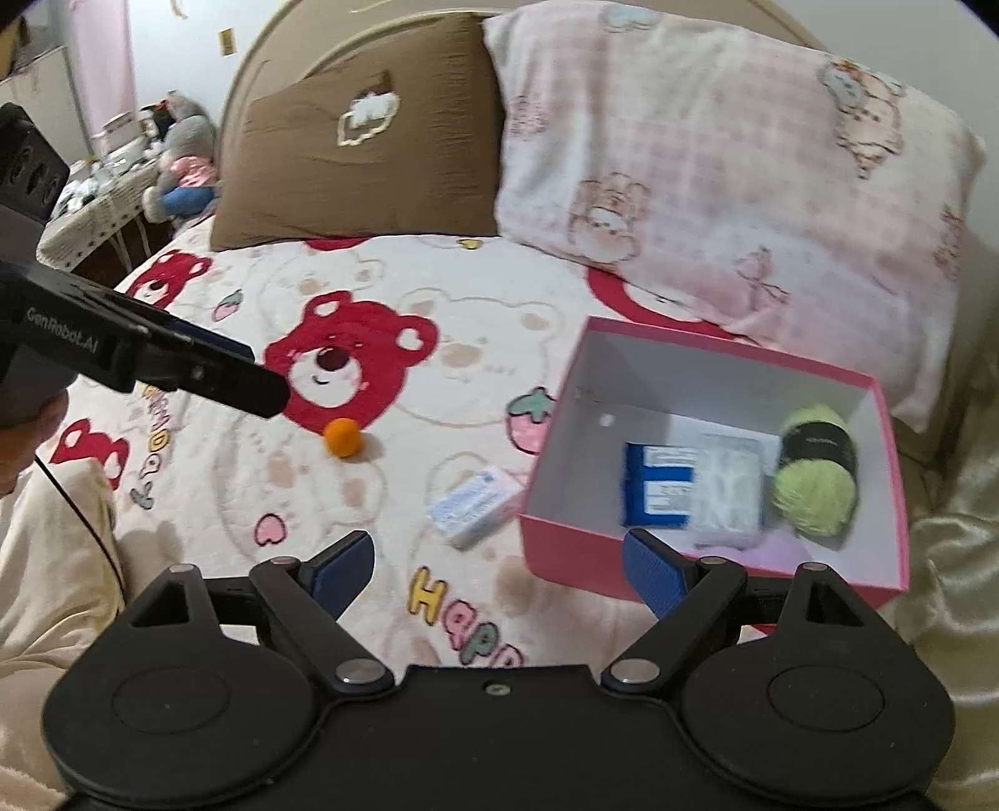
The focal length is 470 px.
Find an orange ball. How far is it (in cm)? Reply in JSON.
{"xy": [342, 437], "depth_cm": 44.4}
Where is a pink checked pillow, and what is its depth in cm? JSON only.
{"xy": [718, 181], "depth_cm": 42.3}
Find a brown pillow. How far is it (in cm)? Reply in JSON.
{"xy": [369, 144], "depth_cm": 61.3}
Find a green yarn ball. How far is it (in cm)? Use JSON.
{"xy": [815, 475], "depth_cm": 30.8}
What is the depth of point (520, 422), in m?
0.466
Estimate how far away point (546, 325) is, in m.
0.540
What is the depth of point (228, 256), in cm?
76.2
